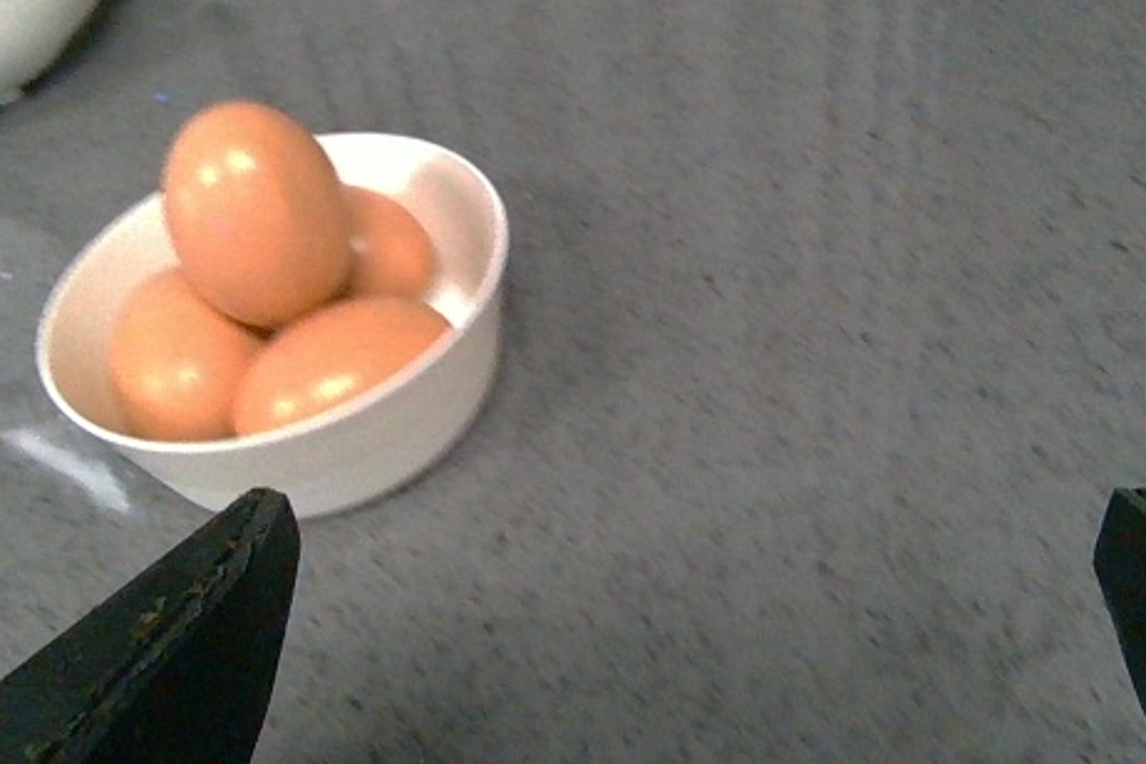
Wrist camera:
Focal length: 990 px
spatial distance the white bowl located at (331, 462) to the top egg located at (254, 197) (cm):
6.3
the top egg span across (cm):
4.0
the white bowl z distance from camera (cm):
22.1
